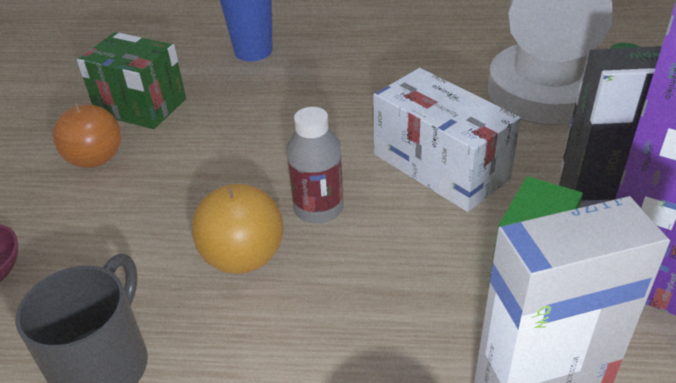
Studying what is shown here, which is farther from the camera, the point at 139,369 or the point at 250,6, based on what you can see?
the point at 250,6

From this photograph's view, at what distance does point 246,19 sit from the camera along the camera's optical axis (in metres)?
0.85

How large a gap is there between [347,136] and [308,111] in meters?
0.15

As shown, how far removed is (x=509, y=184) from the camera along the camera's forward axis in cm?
69.7

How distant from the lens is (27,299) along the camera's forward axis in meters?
0.51

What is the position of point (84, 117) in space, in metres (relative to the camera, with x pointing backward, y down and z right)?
(-0.711, -0.077, -0.264)

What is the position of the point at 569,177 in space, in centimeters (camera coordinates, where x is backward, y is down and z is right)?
(-61.1, -1.2, 20.7)

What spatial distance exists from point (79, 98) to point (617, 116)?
2.061 ft

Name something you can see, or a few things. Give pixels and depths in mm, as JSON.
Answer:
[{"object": "bottle", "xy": [315, 167], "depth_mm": 621}, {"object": "mug", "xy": [78, 316], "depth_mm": 561}, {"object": "box", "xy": [133, 79], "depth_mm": 754}]

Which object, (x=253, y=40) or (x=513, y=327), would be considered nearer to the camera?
(x=513, y=327)

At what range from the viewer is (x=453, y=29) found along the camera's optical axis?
0.94 m

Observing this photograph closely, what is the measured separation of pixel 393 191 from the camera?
27.44 inches

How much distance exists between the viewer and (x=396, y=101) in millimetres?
678

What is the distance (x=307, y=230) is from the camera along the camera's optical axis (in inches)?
26.00

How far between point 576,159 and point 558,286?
25.8 centimetres

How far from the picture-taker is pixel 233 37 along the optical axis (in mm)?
881

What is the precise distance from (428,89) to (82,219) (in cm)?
37.2

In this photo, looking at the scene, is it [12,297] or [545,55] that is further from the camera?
[545,55]
